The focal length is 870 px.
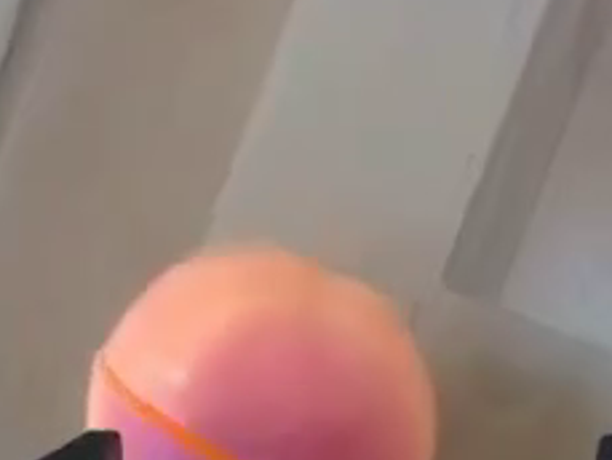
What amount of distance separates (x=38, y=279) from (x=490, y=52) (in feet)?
0.325

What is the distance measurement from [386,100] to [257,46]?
0.028 meters

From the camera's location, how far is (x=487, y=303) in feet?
0.539

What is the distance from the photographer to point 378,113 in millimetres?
171

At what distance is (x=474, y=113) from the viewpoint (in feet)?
0.556

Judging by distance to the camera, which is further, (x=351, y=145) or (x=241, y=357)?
(x=351, y=145)

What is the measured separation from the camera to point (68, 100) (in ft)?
0.581

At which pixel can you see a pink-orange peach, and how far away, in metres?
(263, 410), 0.128 metres

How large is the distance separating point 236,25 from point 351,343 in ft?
0.241

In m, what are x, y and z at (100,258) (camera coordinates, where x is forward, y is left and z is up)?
(0.172, 0.041, -0.006)

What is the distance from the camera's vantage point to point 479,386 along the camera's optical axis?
0.533 ft

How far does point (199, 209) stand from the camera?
0.172 m

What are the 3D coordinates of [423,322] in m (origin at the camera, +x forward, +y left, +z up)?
(0.165, -0.022, -0.018)

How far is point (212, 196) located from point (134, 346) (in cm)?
4.5

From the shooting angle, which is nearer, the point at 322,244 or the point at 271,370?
the point at 271,370

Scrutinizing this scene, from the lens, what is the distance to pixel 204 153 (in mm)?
173

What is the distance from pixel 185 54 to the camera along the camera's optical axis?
6.93 inches
